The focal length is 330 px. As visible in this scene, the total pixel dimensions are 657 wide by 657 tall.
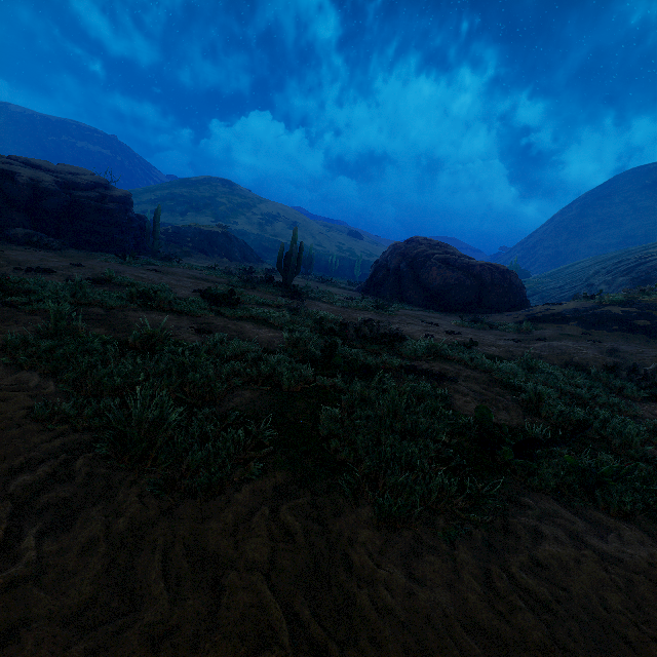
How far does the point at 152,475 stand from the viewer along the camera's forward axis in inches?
84.0

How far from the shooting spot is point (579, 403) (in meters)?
5.60

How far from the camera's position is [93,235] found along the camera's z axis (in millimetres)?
18688

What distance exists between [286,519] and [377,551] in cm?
55

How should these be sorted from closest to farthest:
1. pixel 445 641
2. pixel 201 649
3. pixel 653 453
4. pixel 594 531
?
pixel 201 649
pixel 445 641
pixel 594 531
pixel 653 453

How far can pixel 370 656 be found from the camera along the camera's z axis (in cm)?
135

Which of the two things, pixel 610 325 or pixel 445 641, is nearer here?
pixel 445 641

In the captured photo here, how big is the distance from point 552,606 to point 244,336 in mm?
5397

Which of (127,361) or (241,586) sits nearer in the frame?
(241,586)

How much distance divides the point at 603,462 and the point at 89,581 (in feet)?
14.8

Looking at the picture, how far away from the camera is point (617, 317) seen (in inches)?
536

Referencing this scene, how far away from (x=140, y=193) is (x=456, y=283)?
253ft

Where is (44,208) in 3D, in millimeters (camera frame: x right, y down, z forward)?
(-14541, -6126, 16828)

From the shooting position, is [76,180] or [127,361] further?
[76,180]

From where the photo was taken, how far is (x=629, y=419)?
15.9 ft

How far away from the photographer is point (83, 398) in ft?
8.94

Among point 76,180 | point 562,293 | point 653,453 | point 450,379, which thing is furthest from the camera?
point 562,293

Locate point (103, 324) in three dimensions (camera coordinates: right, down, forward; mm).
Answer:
(-3631, -58, 5293)

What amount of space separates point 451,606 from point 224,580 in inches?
44.2

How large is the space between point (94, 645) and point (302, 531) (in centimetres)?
100

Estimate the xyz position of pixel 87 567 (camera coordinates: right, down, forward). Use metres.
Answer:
(-1.10, 1.09, 1.50)

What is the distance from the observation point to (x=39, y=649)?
119 cm

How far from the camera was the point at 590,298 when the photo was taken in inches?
644
